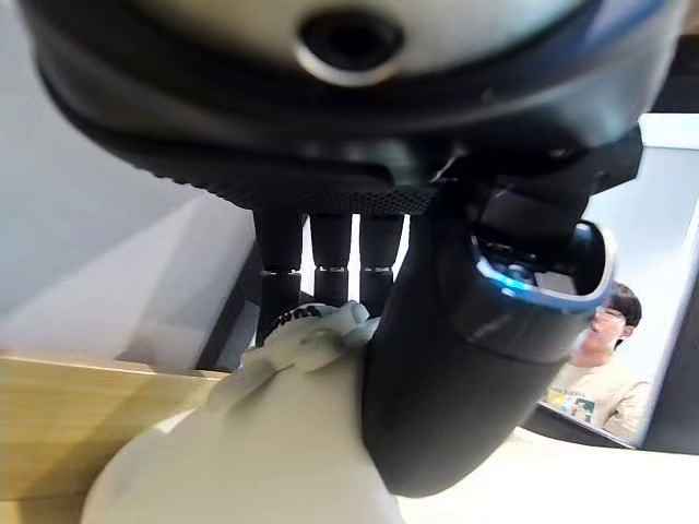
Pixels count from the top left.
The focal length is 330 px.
Query: Straight-line distance, the spot at (x=541, y=28) to the spot at (x=43, y=382)? (in m) Reply in plain English.
Result: Estimated: 0.217 m.
Query: the depth at the spot at (x=434, y=225)? (in m) Reply in plain English.
Result: 0.061 m or so.
Query: From the camera, how far is the spot at (x=43, y=382)? (in m) Reply in plain English.
Result: That's 0.151 m.
Query: How far away from the viewer does the spot at (x=488, y=435) sit? (in m) Reply in plain English.
Result: I'd estimate 0.067 m.
Query: Quick one: depth of the spot at (x=541, y=28)? (in m) Reply in plain English.
Result: Depth: 0.038 m.
